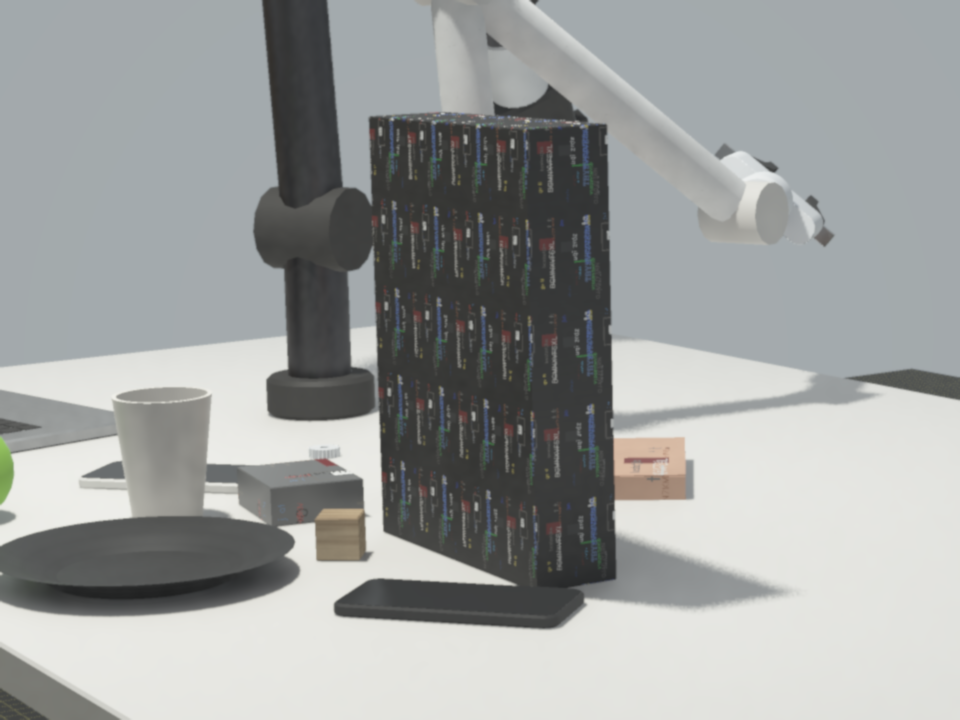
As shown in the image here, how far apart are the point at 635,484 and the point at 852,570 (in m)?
0.26

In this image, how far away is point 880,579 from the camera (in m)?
1.59

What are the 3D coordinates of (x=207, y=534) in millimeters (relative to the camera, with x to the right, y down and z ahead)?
(-186, 119, 1714)

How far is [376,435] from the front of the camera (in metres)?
2.13

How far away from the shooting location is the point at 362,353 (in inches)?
101.85

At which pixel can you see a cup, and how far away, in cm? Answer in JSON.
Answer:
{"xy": [164, 448], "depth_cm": 177.6}

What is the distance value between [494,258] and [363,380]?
652mm

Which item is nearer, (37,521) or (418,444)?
(418,444)

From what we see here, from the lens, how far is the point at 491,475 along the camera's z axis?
1612 mm

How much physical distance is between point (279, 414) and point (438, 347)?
0.58 metres

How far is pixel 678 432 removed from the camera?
2.10 meters

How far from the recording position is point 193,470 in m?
1.79

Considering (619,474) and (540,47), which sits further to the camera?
(540,47)

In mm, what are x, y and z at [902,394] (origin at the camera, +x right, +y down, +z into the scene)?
(380, 31, 2254)

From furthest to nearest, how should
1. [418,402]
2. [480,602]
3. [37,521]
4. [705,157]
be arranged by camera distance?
1. [705,157]
2. [37,521]
3. [418,402]
4. [480,602]

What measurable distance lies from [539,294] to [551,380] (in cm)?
5.5

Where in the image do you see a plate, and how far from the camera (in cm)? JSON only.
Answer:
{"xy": [143, 555], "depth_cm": 169.1}

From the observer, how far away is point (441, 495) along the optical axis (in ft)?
5.50

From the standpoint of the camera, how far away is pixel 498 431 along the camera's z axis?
62.91 inches
